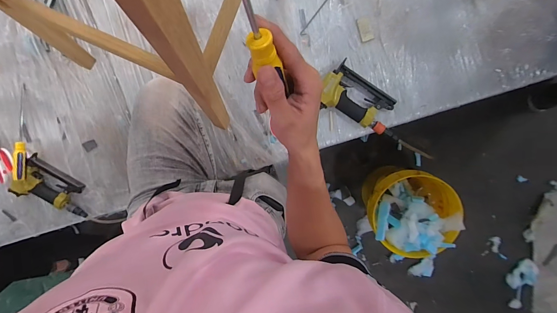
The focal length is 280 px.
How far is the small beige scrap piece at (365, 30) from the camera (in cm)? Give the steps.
Edge pixels: (362, 18), (368, 41)
Real span: about 6.3 cm
Span in pixels = sqrt((368 - 362)^2 + (41 - 18)^2) = 24 px
Depth = focal length * real span / span in pixels = 280 * 6.3 / 24 = 73.5 cm
